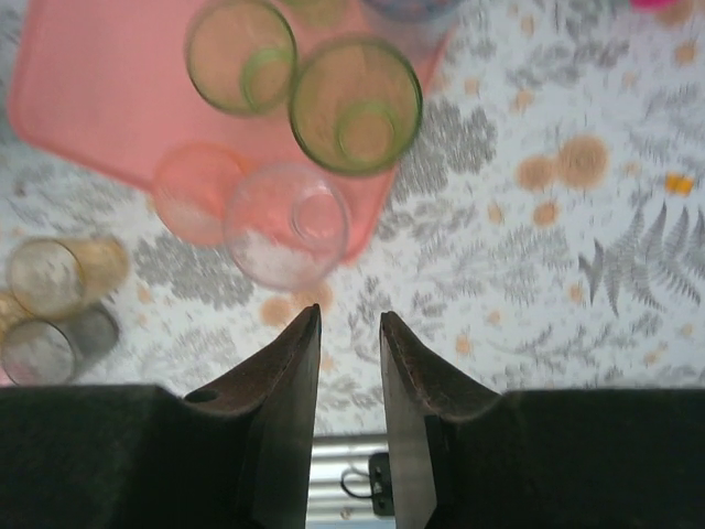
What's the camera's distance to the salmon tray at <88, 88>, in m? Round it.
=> Looks like 0.42 m.
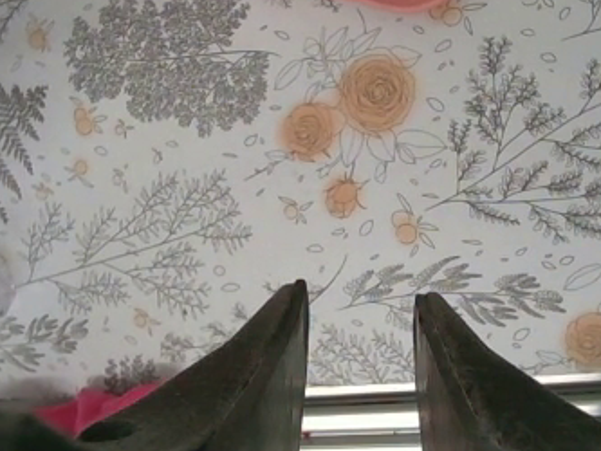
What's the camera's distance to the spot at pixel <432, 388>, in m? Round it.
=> Looks like 0.11 m.
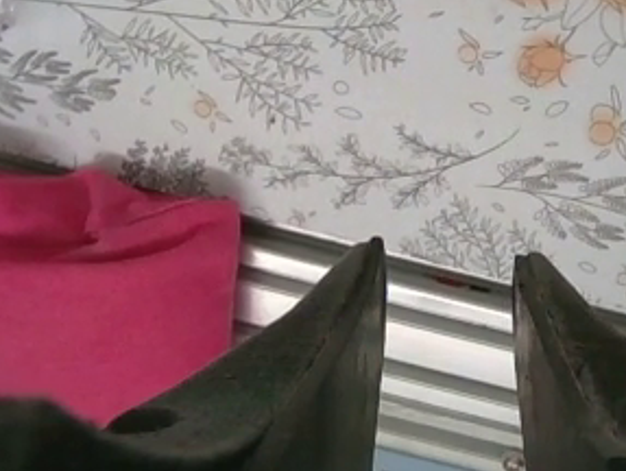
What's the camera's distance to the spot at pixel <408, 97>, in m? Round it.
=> Looks like 0.35 m.
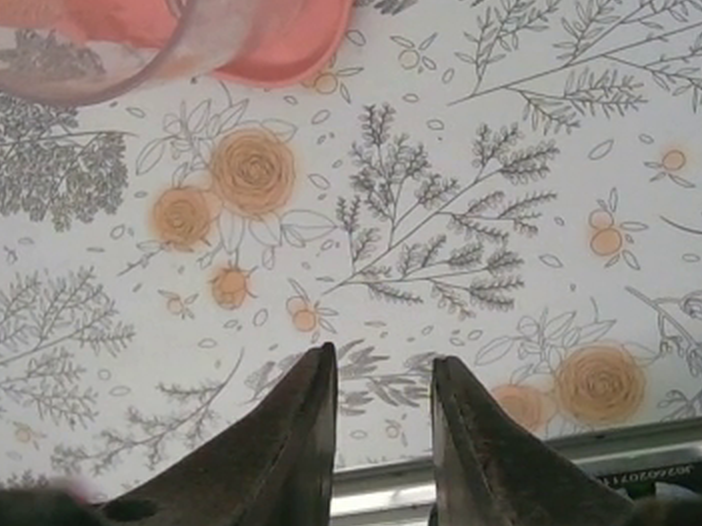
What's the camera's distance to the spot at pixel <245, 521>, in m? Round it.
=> Looks like 0.07 m.
